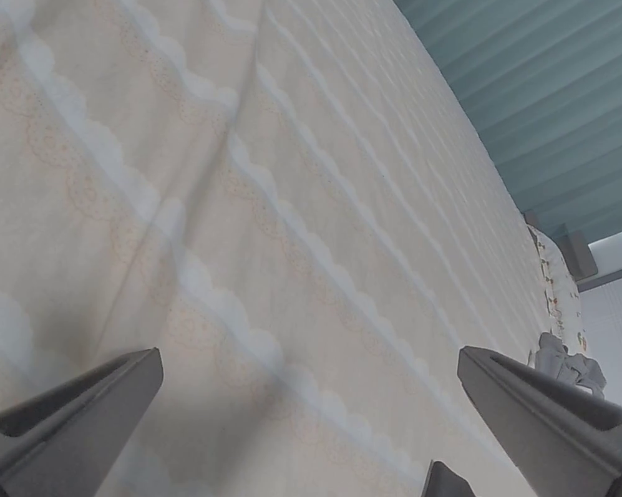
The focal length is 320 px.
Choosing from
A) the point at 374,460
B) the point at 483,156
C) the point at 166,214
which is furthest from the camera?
the point at 483,156

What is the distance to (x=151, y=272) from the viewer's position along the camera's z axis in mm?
127

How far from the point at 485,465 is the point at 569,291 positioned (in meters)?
1.085

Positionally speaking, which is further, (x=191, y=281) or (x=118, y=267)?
(x=191, y=281)

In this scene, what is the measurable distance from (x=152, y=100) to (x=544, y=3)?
1.632m

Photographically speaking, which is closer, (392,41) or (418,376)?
(418,376)

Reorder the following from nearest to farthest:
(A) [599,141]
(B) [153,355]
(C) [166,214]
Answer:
(B) [153,355], (C) [166,214], (A) [599,141]

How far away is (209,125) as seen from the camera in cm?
16.7

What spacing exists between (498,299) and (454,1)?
4.307ft

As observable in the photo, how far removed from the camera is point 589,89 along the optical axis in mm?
1071

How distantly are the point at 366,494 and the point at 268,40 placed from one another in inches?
13.72

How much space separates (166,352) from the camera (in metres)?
0.124

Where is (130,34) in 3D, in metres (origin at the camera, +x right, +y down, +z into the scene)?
(-0.104, -0.118, 0.143)

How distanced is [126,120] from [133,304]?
0.287ft

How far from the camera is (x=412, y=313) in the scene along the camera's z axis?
0.913 feet

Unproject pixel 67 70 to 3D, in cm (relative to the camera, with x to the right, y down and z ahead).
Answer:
(-11.6, -8.0, 11.4)

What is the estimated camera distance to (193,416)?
4.87 inches

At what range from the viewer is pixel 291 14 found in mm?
294

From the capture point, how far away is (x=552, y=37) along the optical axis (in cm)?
101.3

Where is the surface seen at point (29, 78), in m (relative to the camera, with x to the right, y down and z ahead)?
(-0.124, -0.070, 0.100)

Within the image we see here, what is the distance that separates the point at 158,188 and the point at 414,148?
379 mm

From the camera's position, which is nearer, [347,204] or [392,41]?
[347,204]

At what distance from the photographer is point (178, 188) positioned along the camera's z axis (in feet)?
0.477
